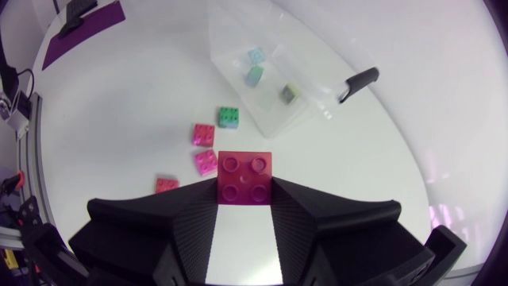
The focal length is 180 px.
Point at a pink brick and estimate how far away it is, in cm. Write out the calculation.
Pixel: (244, 178)
Edge pixels: (217, 177), (270, 179)
Apparent span = sqrt((270 - 217)**2 + (179 - 177)**2) = 53 px
Physical span ~ 3.0 cm
Distance = focal length * physical span / apparent span = 180 * 3.0 / 53 = 10.2 cm
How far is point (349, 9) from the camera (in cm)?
39.8
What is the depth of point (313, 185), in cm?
29.8
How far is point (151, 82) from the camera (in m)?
0.316
